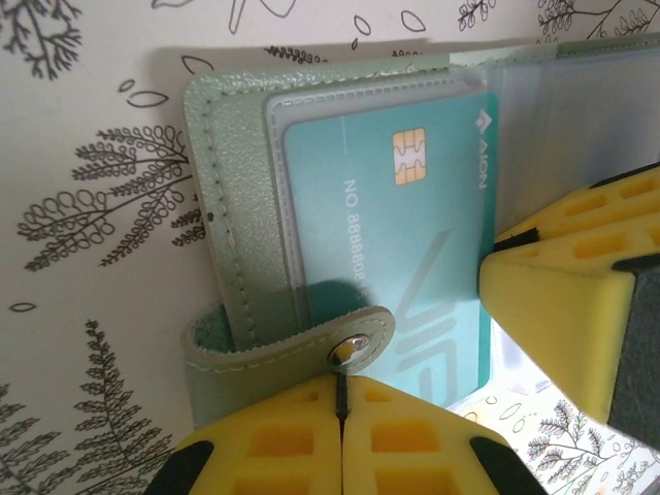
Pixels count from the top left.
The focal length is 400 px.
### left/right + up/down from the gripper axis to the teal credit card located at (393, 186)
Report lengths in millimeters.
11 millimeters to the right, 46 millimeters up.

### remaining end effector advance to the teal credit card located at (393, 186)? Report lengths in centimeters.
1.5 centimeters.

